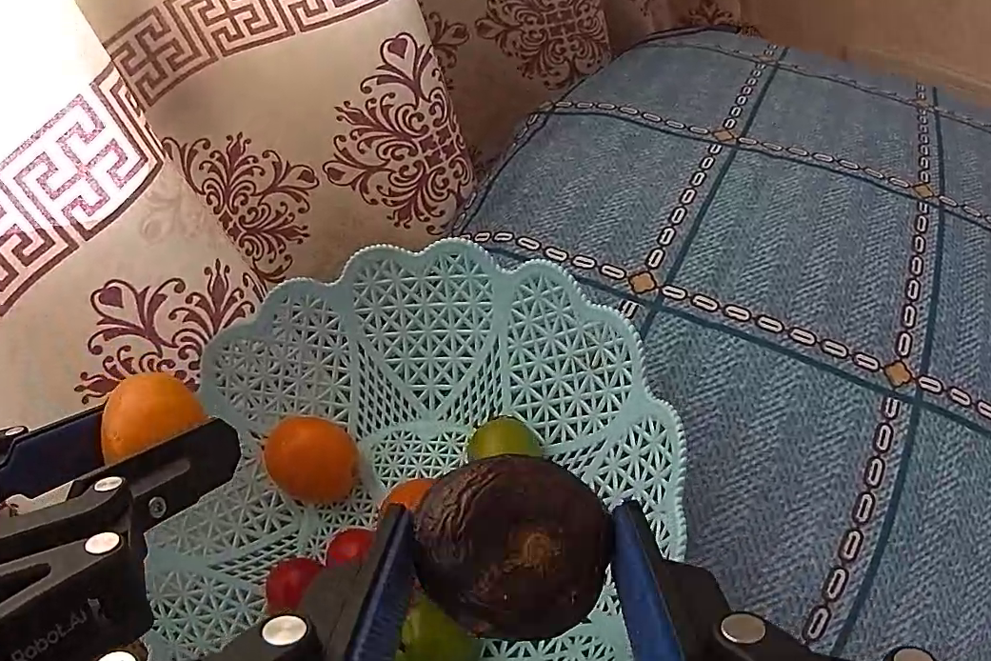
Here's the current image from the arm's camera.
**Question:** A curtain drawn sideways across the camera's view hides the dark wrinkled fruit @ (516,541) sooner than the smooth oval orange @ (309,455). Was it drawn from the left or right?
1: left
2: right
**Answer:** 2

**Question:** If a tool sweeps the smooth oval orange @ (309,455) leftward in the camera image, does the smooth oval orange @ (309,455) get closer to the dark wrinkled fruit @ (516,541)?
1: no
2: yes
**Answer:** 1

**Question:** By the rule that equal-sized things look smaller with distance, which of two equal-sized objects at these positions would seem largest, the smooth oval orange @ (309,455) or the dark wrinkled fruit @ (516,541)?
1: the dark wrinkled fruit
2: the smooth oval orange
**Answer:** 1

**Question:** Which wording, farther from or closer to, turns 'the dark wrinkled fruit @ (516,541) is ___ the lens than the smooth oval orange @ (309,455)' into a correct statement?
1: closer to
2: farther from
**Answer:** 1

